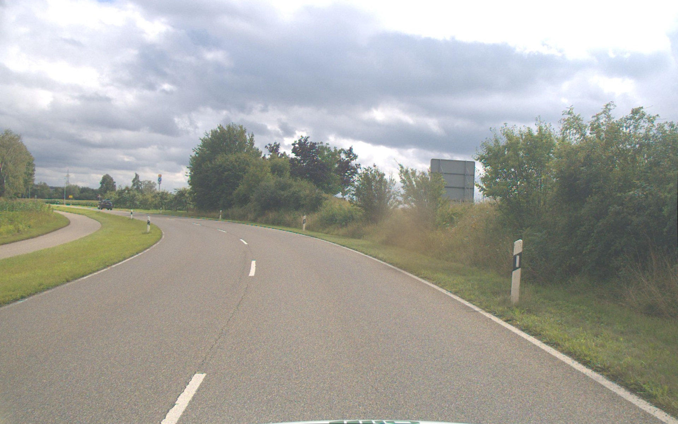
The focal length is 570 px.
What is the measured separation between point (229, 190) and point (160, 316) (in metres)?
60.4

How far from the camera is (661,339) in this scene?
7105mm

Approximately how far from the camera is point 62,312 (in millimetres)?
8682

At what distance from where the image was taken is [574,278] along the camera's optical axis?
1128cm

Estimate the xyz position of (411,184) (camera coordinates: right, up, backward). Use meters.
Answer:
(3.02, 1.02, -25.62)

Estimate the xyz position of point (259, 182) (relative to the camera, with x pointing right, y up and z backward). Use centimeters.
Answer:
(-917, 264, -6101)

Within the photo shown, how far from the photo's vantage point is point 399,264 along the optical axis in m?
15.7

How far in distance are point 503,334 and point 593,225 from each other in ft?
16.3

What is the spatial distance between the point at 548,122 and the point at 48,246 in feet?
66.2

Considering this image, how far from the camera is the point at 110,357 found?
6160 millimetres

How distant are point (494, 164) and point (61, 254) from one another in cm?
1464

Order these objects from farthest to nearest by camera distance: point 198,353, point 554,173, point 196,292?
point 554,173 > point 196,292 > point 198,353

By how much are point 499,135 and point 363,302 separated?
8.97m

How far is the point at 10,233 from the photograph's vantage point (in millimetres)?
29309

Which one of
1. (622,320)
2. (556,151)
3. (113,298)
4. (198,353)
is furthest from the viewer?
(556,151)

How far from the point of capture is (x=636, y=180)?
935 centimetres

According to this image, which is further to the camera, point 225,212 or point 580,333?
point 225,212

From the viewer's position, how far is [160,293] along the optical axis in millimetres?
10563

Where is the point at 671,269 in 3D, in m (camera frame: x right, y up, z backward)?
(5.30, -0.94, -9.25)

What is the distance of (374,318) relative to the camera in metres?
8.17

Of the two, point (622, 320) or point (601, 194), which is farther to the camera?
point (601, 194)

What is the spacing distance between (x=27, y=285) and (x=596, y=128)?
1265cm
